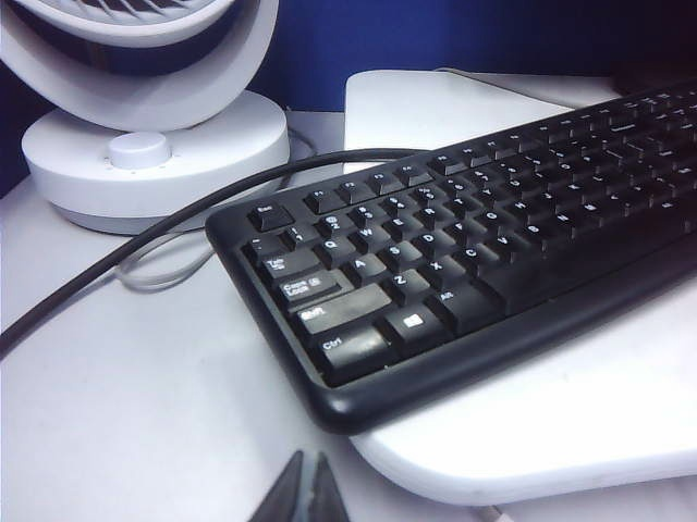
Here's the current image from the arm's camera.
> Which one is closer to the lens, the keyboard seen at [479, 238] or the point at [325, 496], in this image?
The point at [325, 496] is nearer.
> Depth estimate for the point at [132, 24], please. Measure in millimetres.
It's 303 mm away.
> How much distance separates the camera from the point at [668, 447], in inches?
It's roughly 6.8 in from the lens.
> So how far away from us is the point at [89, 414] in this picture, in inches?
Estimated at 9.2 in.
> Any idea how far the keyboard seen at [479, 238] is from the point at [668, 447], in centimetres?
roughly 10.6 cm
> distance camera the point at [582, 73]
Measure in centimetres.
That's 55.2 cm.
